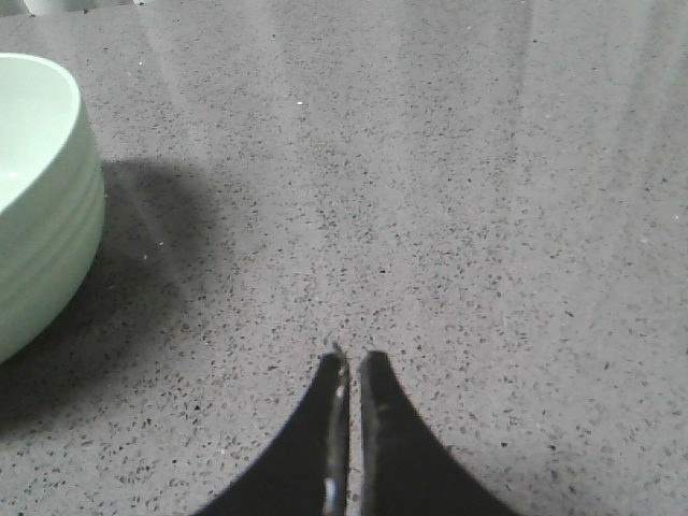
Seen from the camera, the spot at [337, 37] lies further off than the spot at [641, 221] by about 197 millimetres.
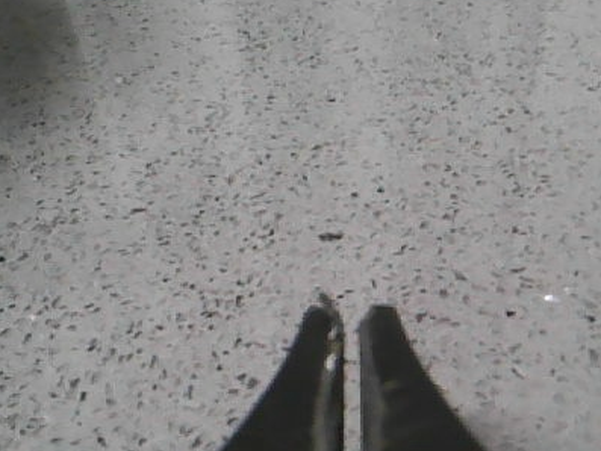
Seen from the camera, the spot at [197, 27] lies further off than the spot at [90, 112] by about 41 millimetres.
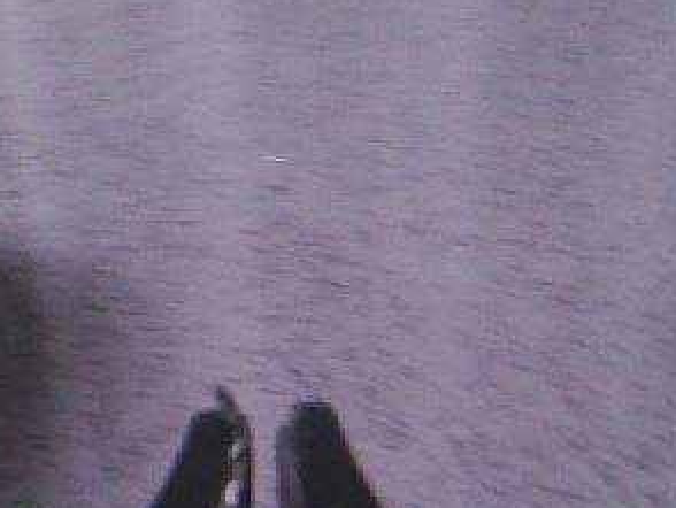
Seen from the camera, the spot at [612, 134] lies further off than the spot at [348, 426] by about 135 millimetres.
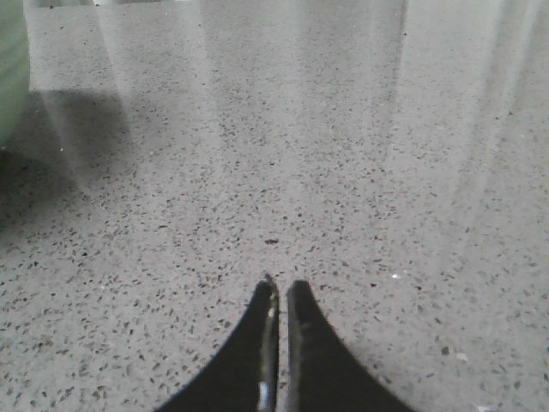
Seen from the camera, the spot at [226, 114] lies further off than the spot at [4, 359] by about 150 millimetres.
